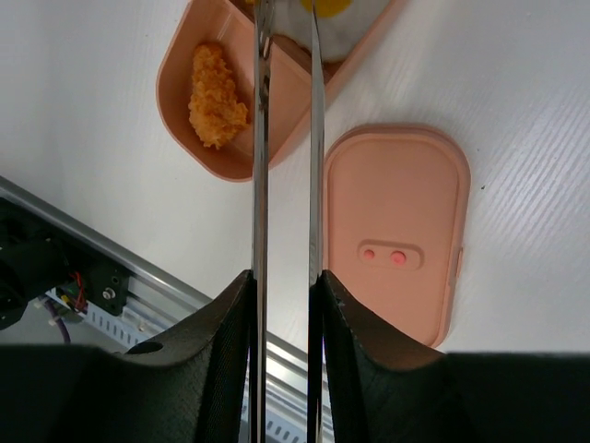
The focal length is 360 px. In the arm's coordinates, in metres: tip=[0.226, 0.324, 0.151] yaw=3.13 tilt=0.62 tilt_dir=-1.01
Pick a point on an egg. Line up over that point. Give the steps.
Egg: at (345, 20)
Where the gripper would land: (352, 193)
Offset right in the picture ≈ -0.010 m
Offset up in the picture ≈ 0.112 m
Picture right, in the arm's axes = (cos(yaw), sin(yaw)) = (cos(3.13), sin(3.13)) = (-1.000, 0.012)
Picture up, in the arm's axes = (-sin(yaw), cos(yaw)) = (-0.012, -1.000)
Move = offset right × picture right + offset up × picture up = -0.010 × (-1.000, 0.012) + 0.112 × (-0.012, -1.000) = (0.009, -0.112) m
Goal = tip + move = (0.226, 0.324) + (0.009, -0.112) = (0.235, 0.212) m
Length of the move = √(0.009² + (-0.112)²) = 0.112 m
Lined up to begin with (within 0.02 m)? 0.112 ≥ 0.02, so no
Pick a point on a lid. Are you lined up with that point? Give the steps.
Lid: at (398, 180)
Where the gripper would land: (352, 193)
Offset right in the picture ≈ 0.032 m
Offset up in the picture ≈ 0.013 m
Picture right, in the arm's axes = (cos(yaw), sin(yaw)) = (cos(3.13), sin(3.13)) = (-1.000, 0.012)
Picture up, in the arm's axes = (-sin(yaw), cos(yaw)) = (-0.012, -1.000)
Move = offset right × picture right + offset up × picture up = 0.032 × (-1.000, 0.012) + 0.013 × (-0.012, -1.000) = (-0.032, -0.013) m
Goal = tip + move = (0.226, 0.324) + (-0.032, -0.013) = (0.194, 0.311) m
Length of the move = √((-0.032)² + (-0.013)²) = 0.035 m
Lined up (within 0.02 m)? 0.035 ≥ 0.02, so no
